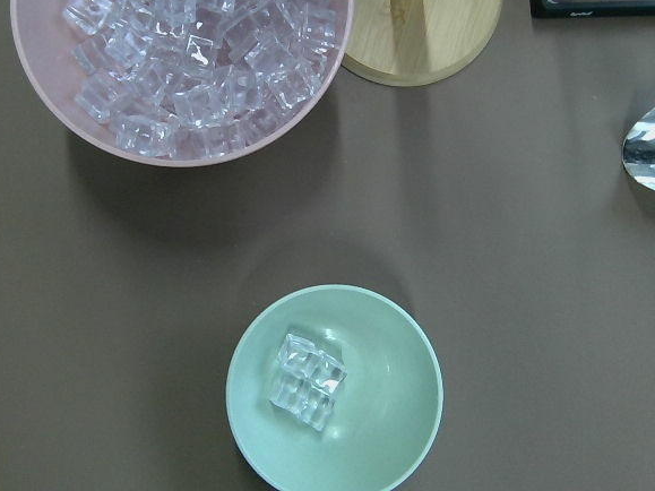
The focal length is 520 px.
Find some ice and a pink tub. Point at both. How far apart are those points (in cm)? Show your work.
Ice: pixel (308, 380), depth ≈ 37.3 cm
Pink tub: pixel (180, 51), depth ≈ 35.3 cm
Offset in the image plane ≈ 24.4 cm
Depth offset = 37.3 − 35.3 = 2.0 cm
Distance = √(offset in the image plane² + depth offset²) = √(24.4² + 2.0²) = 24.5 cm
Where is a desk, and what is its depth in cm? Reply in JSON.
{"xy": [101, 287], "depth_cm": 38.7}
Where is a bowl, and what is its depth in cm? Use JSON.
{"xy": [333, 387], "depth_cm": 37.3}
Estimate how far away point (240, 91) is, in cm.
33.5
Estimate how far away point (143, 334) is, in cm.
38.5
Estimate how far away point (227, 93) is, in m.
0.336
